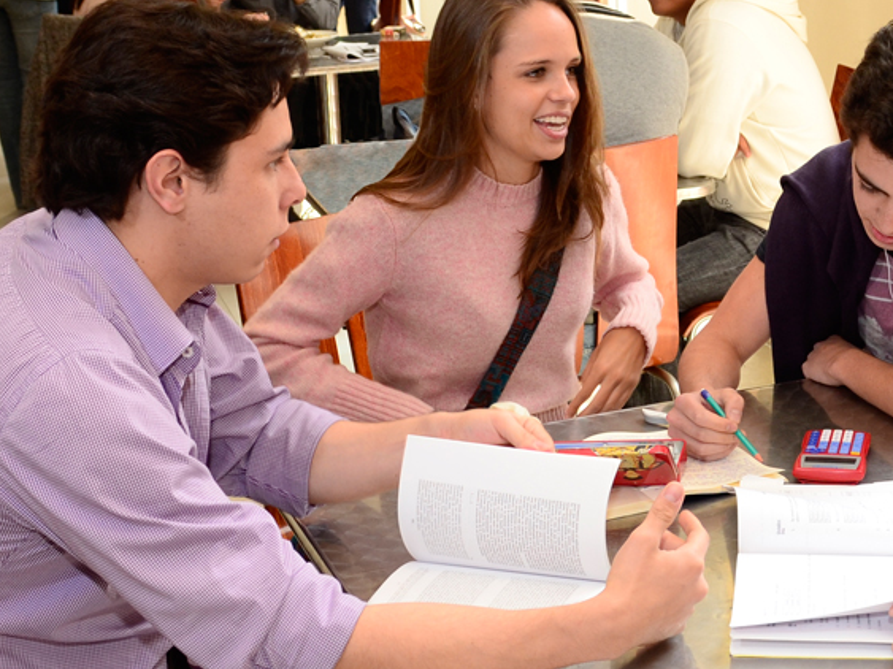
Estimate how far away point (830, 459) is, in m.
1.729
